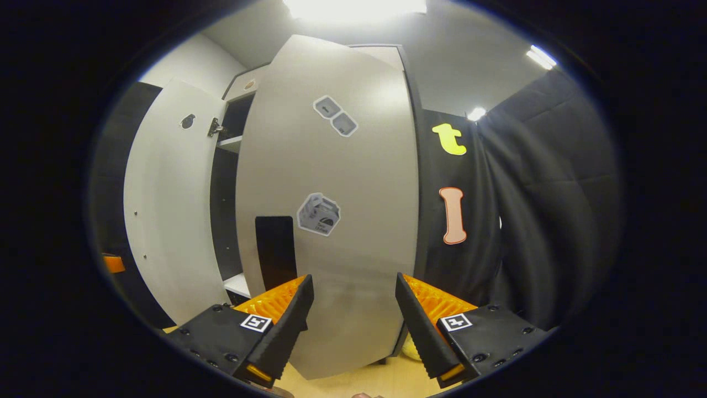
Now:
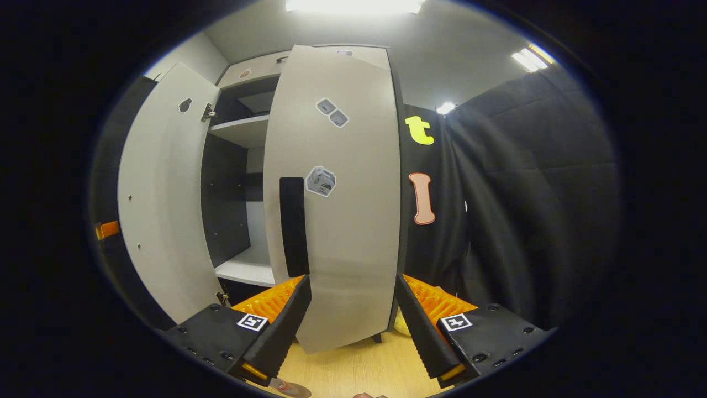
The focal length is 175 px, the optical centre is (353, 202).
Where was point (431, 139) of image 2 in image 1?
[463, 149]
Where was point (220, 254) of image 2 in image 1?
[230, 267]
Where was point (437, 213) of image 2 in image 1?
[468, 231]
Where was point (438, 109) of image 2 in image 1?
[469, 115]
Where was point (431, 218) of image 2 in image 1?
[462, 237]
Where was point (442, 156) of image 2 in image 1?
[476, 168]
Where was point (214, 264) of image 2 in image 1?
[223, 277]
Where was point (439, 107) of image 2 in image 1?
[470, 113]
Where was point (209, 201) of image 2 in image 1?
[220, 216]
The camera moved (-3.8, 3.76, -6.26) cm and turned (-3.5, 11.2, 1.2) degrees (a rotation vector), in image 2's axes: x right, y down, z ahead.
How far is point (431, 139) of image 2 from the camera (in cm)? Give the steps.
Same point in image 1: (463, 149)
Lens distortion: too large to triangulate
Depth by eye ≈ 103.9 cm
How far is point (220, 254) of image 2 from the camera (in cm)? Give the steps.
Same point in image 1: (230, 267)
Lens distortion: too large to triangulate
Depth by eye ≈ 42.4 cm
